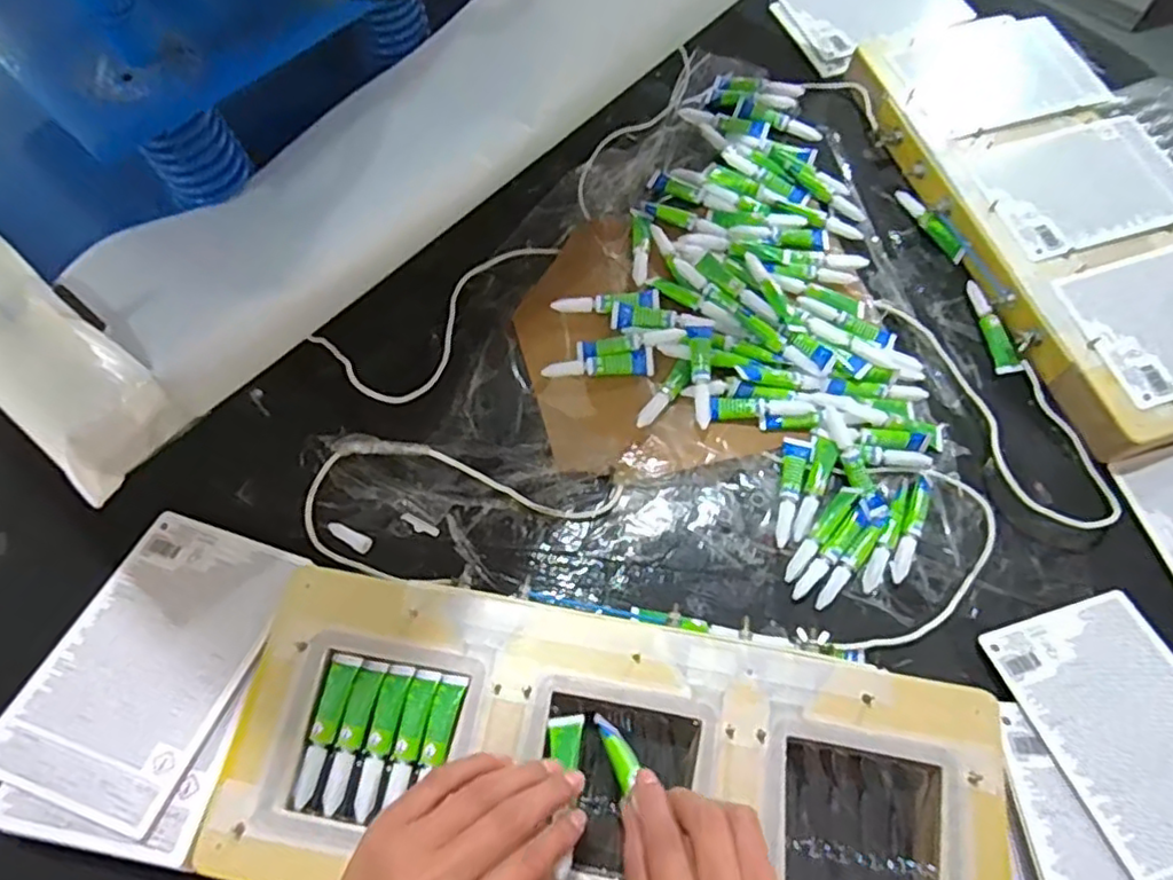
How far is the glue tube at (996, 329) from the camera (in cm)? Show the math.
Opposite edges: (972, 280), (1007, 375)
Physical size ≈ 7.9 cm
Size in the image = √((1007 - 972)² + (375 - 280)²) = 101 px
Focal length ≈ 710 px
Distance from the camera = focal length × physical size / size in the image = 710 × 7.9 / 101 = 55.5 cm
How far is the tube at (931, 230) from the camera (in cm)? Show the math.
Opposite edges: (898, 189), (963, 258)
Physical size ≈ 8.0 cm
Size in the image = √((963 - 898)² + (258 - 189)²) = 95 px
Distance from the camera = focal length × physical size / size in the image = 710 × 8.0 / 95 = 59.8 cm
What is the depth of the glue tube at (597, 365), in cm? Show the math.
Opposite edges: (542, 370), (654, 367)
Physical size ≈ 8.4 cm
Size in the image = √((654 - 542)² + (370 - 367)²) = 112 px
Distance from the camera = focal length × physical size / size in the image = 710 × 8.4 / 112 = 53.2 cm
